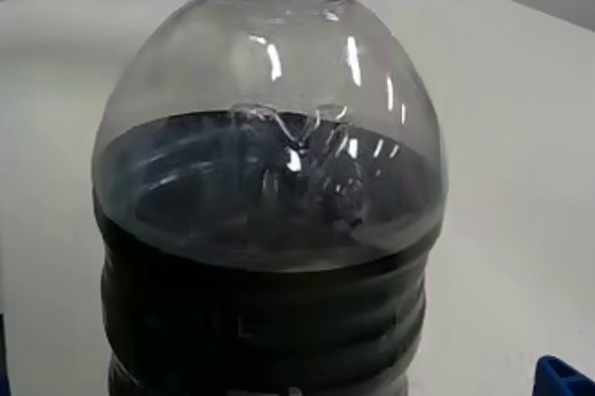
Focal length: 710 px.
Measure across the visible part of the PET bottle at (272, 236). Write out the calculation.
Real span: about 6.1 cm
Edge pixels: (103, 236), (437, 236)
Span in the image = 437 - 103 = 334 px
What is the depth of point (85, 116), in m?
0.466
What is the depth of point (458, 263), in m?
0.335
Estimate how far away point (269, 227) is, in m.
0.112
